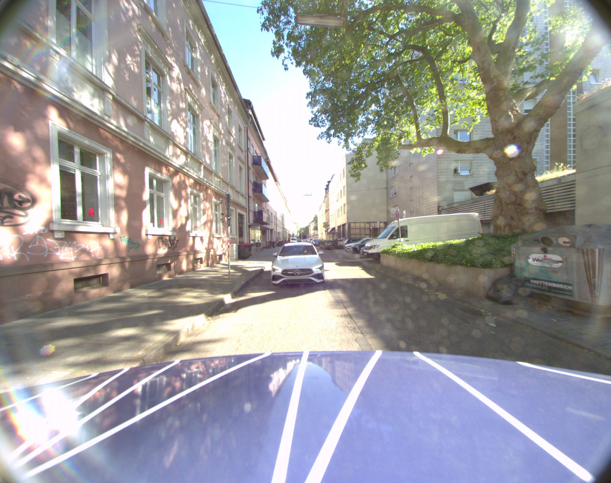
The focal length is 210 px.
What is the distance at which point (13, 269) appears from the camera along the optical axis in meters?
3.60

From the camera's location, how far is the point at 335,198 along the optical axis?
1684 inches

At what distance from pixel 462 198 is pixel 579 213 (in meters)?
10.7

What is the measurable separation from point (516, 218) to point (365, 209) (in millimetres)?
24083

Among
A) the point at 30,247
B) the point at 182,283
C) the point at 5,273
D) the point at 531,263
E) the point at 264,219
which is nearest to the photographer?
the point at 5,273

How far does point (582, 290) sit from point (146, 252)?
10229mm

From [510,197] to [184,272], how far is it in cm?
1294

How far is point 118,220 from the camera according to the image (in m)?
5.69

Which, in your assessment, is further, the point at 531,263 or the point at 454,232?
the point at 454,232

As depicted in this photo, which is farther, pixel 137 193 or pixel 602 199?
pixel 602 199

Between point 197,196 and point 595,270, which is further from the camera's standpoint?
point 197,196

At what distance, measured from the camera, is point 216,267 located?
11.3m

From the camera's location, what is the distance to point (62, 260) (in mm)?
4336

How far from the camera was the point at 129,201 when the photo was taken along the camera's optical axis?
19.8 ft

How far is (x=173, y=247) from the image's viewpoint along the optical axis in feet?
26.2

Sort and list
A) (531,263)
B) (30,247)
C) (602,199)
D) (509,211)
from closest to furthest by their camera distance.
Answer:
(30,247) < (531,263) < (509,211) < (602,199)

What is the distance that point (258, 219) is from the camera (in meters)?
21.1

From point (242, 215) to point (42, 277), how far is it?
14.1 meters

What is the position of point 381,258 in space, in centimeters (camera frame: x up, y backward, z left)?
(-78, -1171, -410)

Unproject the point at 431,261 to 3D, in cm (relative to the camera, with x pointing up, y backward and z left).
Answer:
(-57, -717, -417)

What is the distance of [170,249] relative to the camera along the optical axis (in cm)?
791

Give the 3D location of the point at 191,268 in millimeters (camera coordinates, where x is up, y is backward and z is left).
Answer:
(-1064, -9181, 4904)

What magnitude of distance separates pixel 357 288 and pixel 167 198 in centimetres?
749
